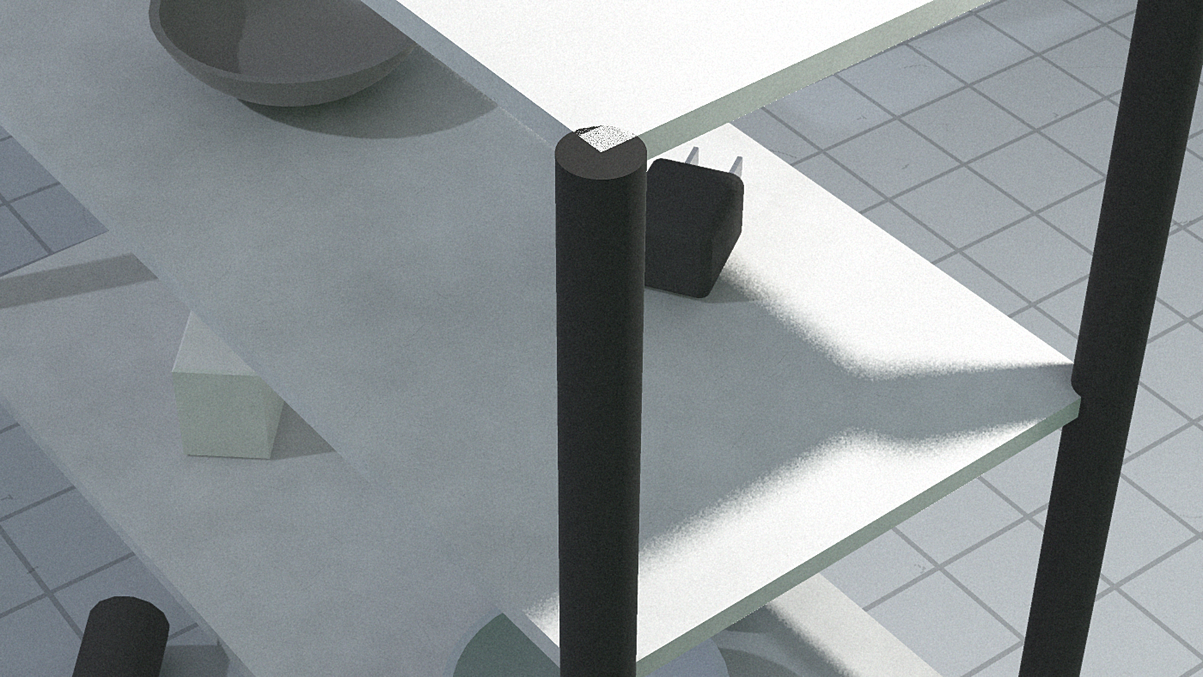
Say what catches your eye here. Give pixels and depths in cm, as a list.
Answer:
- plug (691,223): 61.2 cm

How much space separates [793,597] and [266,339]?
0.21 meters

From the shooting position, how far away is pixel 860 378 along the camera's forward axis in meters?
0.60

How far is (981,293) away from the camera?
86.6 cm

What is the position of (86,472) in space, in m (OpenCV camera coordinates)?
(-0.170, 0.044, 0.781)

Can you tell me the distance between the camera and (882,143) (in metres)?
0.94

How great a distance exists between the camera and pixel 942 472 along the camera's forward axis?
22.59 inches

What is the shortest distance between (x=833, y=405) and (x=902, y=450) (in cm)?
2.3

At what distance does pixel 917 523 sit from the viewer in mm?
774

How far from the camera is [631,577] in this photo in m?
0.49

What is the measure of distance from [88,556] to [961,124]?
39.4cm

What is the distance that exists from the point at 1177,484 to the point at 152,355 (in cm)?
35.4

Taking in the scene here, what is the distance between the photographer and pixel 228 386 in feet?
2.51

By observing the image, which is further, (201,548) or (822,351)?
(201,548)

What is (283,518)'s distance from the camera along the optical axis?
76.5 cm

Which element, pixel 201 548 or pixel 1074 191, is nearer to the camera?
pixel 201 548

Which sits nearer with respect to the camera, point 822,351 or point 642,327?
point 642,327

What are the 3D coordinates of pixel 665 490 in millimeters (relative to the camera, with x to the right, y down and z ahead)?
(15, 36, 568)
